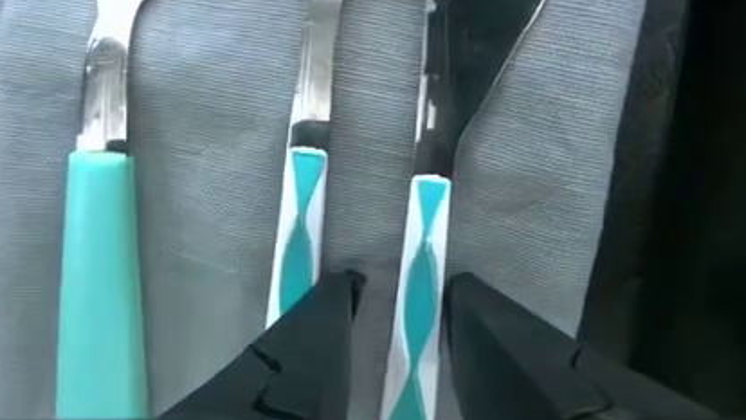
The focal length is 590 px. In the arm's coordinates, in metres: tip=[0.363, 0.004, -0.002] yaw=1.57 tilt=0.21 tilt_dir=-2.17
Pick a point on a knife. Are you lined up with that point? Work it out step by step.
Knife: pixel (435, 154)
Where the gripper would land: (413, 308)
Error right in the picture ≈ 0.003 m
Error up in the picture ≈ 0.029 m
Picture right, in the arm's axes = (cos(yaw), sin(yaw)) = (cos(1.57), sin(1.57)) = (0.001, 1.000)
Picture up, in the arm's axes = (-sin(yaw), cos(yaw)) = (-1.000, 0.001)
Move = error right · picture right + error up · picture up = 0.003 · (0.001, 1.000) + 0.029 · (-1.000, 0.001) = (-0.029, 0.003) m
Goal = tip + move = (0.363, 0.004) + (-0.029, 0.003) = (0.334, 0.007) m
Length of the move = √((-0.029)² + 0.003²) = 0.029 m
Lined up (within 0.02 m)? 0.029 ≥ 0.02, so no
